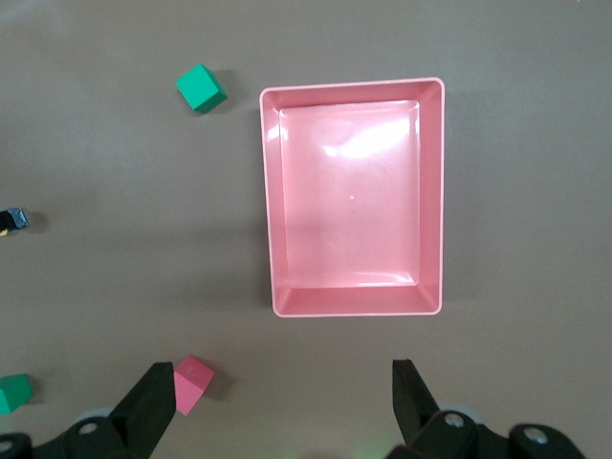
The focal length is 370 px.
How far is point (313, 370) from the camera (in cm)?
66.3
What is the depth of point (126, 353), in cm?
69.0
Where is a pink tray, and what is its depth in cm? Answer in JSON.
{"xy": [354, 152], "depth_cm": 58.9}
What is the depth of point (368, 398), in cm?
66.4
